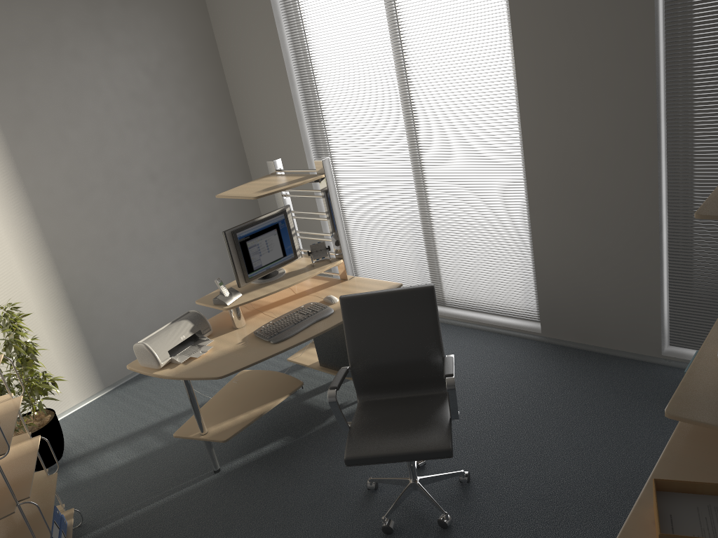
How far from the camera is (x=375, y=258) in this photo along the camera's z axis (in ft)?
17.4

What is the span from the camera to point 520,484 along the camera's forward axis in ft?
10.4

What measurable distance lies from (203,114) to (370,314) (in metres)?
3.09

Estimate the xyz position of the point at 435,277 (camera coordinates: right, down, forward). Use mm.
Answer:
(610, 70, 4939)

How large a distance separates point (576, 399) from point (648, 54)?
1.97m

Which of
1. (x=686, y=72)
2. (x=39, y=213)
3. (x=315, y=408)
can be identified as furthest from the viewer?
(x=39, y=213)

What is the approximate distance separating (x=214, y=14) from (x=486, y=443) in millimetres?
4118

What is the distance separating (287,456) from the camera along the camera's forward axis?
3.75 m

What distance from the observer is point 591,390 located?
3768 millimetres

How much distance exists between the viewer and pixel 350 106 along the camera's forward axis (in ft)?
16.3

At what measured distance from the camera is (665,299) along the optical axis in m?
3.82

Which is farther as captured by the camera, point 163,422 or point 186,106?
point 186,106

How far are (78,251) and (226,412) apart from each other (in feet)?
6.17

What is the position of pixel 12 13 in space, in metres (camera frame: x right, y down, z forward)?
(-2.34, -1.73, 4.21)

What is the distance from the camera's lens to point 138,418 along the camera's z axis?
450 centimetres

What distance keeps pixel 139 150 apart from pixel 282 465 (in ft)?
9.22

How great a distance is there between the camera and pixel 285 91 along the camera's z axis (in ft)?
16.8

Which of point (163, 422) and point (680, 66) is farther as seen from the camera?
point (163, 422)

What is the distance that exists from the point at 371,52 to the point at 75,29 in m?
2.17

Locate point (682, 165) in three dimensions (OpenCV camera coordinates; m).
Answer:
(1.79, -0.57, 3.43)

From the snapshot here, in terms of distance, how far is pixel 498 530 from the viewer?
9.56 ft

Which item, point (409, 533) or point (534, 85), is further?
point (534, 85)

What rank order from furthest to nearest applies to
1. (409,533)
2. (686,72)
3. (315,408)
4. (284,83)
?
(284,83) → (315,408) → (686,72) → (409,533)
